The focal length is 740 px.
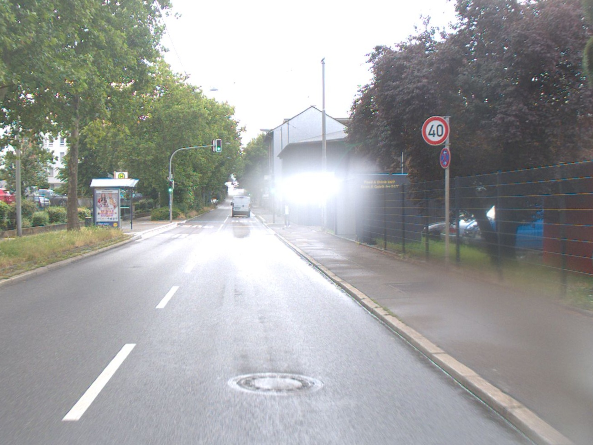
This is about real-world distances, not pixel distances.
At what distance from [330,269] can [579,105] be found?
6.46 metres

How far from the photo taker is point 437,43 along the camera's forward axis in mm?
18328

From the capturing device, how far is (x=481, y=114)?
55.9 ft

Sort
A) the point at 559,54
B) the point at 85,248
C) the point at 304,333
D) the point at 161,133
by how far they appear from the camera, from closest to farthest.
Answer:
the point at 304,333 → the point at 559,54 → the point at 85,248 → the point at 161,133

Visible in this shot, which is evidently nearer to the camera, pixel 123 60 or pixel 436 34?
pixel 436 34

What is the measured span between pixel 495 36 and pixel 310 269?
6.75 m

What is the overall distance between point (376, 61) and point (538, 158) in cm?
419

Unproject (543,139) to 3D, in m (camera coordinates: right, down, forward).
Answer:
(5.34, -1.72, 16.23)

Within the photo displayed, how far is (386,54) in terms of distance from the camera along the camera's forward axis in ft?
58.0

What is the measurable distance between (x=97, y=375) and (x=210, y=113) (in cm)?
6698

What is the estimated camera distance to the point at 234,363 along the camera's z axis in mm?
7287

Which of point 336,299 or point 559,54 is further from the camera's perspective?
point 559,54

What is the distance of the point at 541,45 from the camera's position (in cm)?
1523

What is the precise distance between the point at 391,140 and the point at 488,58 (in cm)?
342

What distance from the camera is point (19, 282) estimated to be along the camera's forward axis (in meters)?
14.5

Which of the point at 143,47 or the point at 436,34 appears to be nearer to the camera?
the point at 436,34

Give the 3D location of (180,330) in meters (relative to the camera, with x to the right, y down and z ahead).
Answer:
(-1.45, 1.29, 9.23)

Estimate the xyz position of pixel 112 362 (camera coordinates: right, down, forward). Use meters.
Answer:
(-1.82, 1.33, 7.25)

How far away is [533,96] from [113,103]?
740 inches

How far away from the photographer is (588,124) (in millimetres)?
16052

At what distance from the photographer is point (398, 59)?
17660 millimetres

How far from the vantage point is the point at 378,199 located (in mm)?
24313

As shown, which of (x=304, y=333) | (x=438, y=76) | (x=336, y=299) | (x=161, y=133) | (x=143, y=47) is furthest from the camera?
(x=161, y=133)
